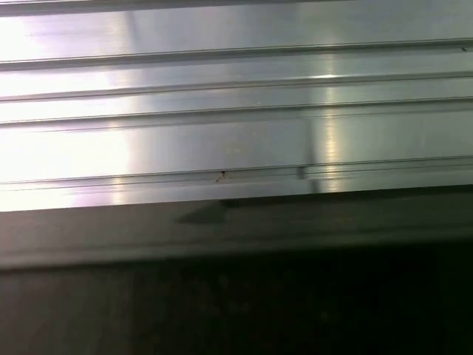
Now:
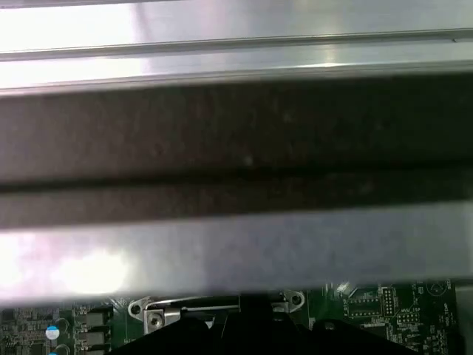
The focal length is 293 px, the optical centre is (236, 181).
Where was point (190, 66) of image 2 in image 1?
[185, 78]
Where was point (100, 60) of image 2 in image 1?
[89, 72]
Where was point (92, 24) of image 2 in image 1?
[80, 33]
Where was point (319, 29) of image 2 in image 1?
[323, 39]
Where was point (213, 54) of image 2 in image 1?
[210, 65]
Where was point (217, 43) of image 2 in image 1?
[214, 53]
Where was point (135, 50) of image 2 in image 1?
[127, 62]
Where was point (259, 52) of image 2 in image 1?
[258, 63]
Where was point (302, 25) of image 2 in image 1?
[305, 34]
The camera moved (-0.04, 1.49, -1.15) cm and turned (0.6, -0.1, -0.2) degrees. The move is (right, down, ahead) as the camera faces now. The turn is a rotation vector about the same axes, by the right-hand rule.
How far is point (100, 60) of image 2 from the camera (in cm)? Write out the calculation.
Same point in image 1: (89, 72)
Lens distortion: small
With the camera's turn undone = (89, 72) rotated by (-0.6, 0.1, 0.2) degrees = (91, 75)
Parallax in y = 75 - 60 = 15 px
Pixels from centre = 75 - 181 = -106 px
Depth = (focal length * move down - pixels from centre * move ahead) / parallax = (293 * 1.49 - (-106) * (-1.15)) / 15 = (436.57 - 121.9) / 15 = 314.67 / 15 = 21.0 cm
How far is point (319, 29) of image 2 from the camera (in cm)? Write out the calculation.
Same point in image 1: (323, 39)
Lens distortion: small
With the camera's turn undone = (323, 39) rotated by (-0.6, 0.1, 0.2) degrees = (324, 43)
Parallax in y = 43 - 29 = 14 px
Pixels from centre = 43 - 181 = -138 px
Depth = (focal length * move down - pixels from centre * move ahead) / parallax = (293 * 1.49 - (-138) * (-1.15)) / 14 = (436.57 - 158.7) / 14 = 277.87 / 14 = 19.8 cm
